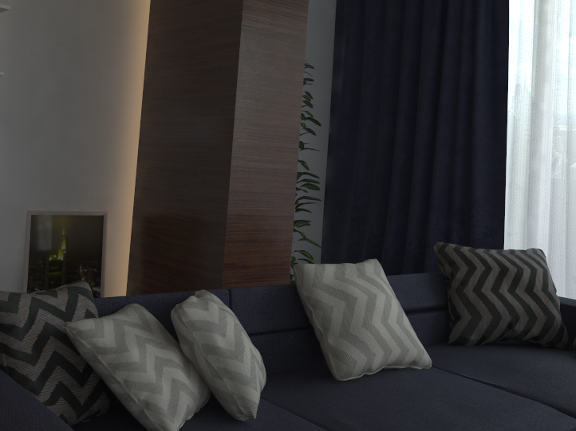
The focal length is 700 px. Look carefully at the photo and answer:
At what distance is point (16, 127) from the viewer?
4.12 metres

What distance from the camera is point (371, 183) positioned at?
5.16 metres

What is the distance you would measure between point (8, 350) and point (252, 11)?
235 cm

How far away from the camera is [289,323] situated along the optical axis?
9.00ft

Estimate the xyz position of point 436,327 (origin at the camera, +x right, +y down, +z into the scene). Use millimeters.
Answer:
(677, 502, 3283)

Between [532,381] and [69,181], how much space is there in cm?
290

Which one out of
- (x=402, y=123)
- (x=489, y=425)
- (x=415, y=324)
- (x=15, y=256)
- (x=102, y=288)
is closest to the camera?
(x=489, y=425)

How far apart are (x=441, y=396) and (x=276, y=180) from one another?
173 centimetres

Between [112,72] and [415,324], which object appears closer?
[415,324]

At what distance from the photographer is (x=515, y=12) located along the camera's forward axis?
430 centimetres

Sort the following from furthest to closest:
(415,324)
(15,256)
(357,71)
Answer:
(357,71)
(15,256)
(415,324)

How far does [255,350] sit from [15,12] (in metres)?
2.75

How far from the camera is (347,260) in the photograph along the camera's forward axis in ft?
17.5

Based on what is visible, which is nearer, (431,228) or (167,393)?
(167,393)

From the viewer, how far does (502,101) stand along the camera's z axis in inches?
169

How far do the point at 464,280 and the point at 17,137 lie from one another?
104 inches

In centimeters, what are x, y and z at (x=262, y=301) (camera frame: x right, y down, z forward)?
(-10, 31, 268)

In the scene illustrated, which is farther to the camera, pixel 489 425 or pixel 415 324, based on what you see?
pixel 415 324

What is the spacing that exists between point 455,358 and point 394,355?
0.44 meters

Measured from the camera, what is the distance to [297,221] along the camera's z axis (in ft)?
15.0

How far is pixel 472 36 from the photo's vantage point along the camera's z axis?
4.49 m

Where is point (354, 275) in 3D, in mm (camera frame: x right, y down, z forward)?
(260, 230, 2799)

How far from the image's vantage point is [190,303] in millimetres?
2170
